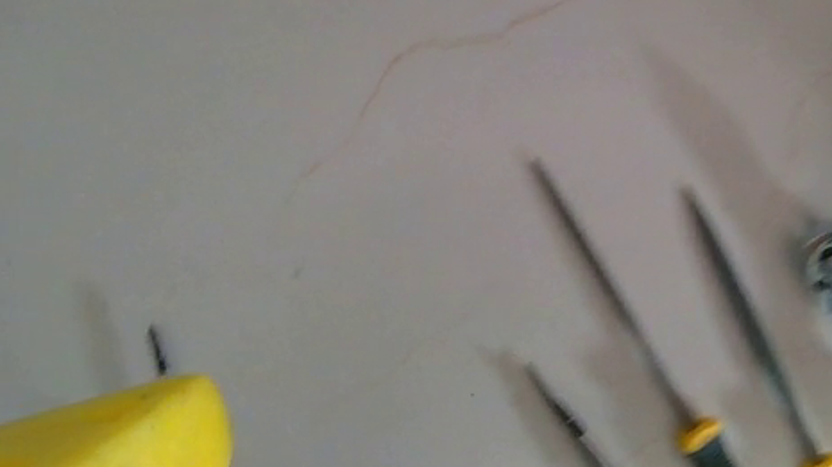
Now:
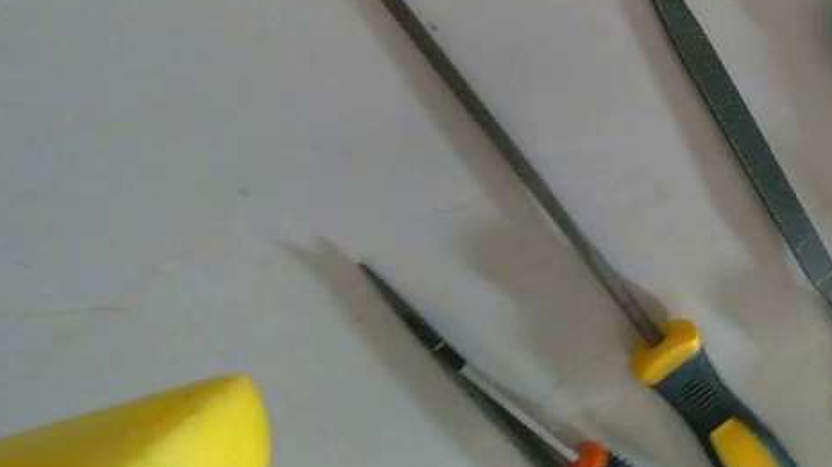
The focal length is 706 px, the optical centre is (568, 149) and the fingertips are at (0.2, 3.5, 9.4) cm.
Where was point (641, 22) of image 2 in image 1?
[692, 239]
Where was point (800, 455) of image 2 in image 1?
out of view
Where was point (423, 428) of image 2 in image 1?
out of view
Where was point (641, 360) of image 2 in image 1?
[682, 439]
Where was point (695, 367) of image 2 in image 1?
[717, 443]
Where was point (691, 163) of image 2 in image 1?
[714, 320]
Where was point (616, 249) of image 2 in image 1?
[673, 369]
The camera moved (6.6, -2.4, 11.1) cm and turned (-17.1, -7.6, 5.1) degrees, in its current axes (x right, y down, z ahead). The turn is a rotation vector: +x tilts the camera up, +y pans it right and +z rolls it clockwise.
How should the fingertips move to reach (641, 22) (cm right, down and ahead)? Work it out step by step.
In image 1: (692, 239)
Lens distortion: small
With the camera's turn undone = (692, 239) rotated by (17.1, 7.6, -5.1) degrees = (792, 10)
Parallax in x = 792 - 641 = 151 px
Pixels from centre = 792 - 568 = 224 px
Depth = (focal length * move right - pixels from centre * move ahead) / parallax = (706 * 6.6 - 224 * 11.1) / 151 = (4659.6 - 2486.4) / 151 = 2173.2 / 151 = 14.4 cm
Right of the camera = (x - centre x) * depth / focal length = (641 - 568) * 14.4 / 706 = 1.5 cm
Down from the camera = (y - centre y) * depth / focal length = (22 - 149) * 14.4 / 706 = -2.6 cm
Offset = (right, down, depth) - fingertips = (1.5, -2.6, 14.4) - (0.2, 3.5, 9.4) = (1.3, -6.1, 5.0) cm
If I closed now, would that point be between the fingertips? no
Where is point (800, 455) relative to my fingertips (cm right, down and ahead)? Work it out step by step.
In image 1: out of view, so can't triangulate
Estimated depth ~ 16.8 cm
Right of the camera = (x - centre x) * depth / focal length = (800 - 568) * 16.8 / 706 = 5.5 cm
Down from the camera = (y - centre y) * depth / focal length = (455 - 149) * 16.8 / 706 = 7.3 cm
Offset = (right, down, depth) - fingertips = (5.5, 7.3, 16.8) - (0.2, 3.5, 9.4) = (5.3, 3.8, 7.4) cm
If I closed now, would that point be between the fingertips? no
